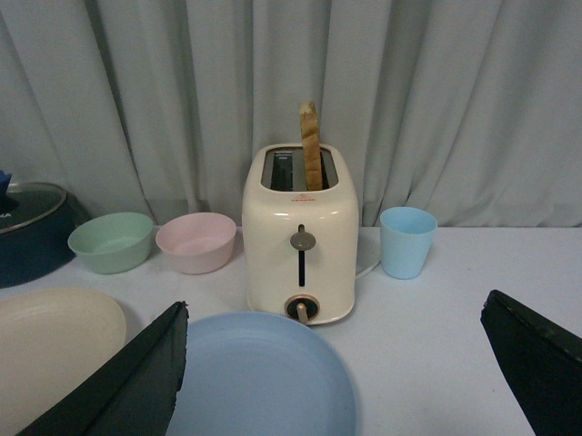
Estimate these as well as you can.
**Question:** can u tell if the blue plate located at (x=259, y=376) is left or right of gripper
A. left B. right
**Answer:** A

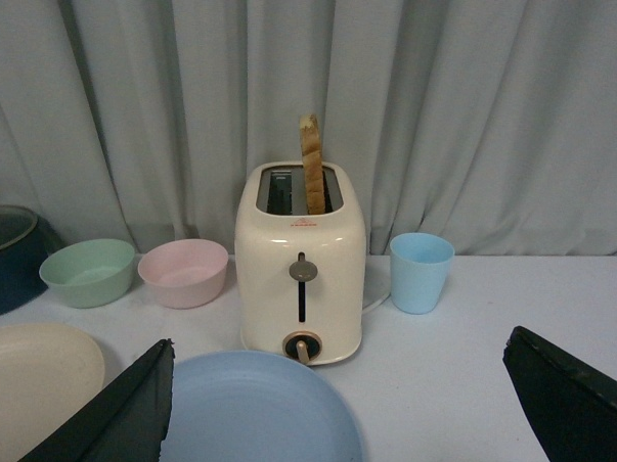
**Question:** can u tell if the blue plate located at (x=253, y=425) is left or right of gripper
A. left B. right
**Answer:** A

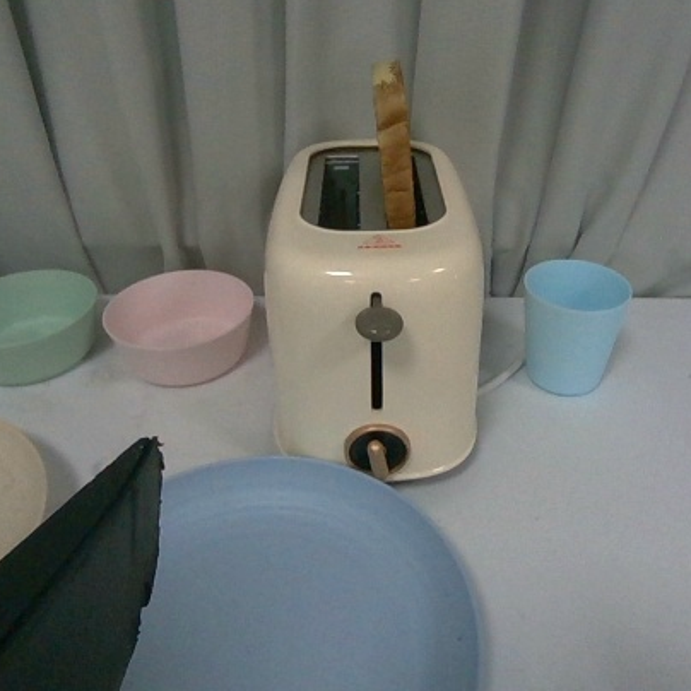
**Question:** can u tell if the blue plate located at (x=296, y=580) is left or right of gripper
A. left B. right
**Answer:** A

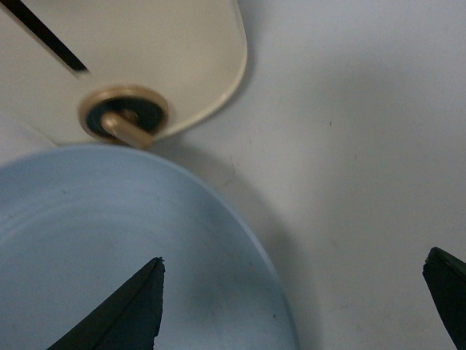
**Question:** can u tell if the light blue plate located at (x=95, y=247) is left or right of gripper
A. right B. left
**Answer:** B

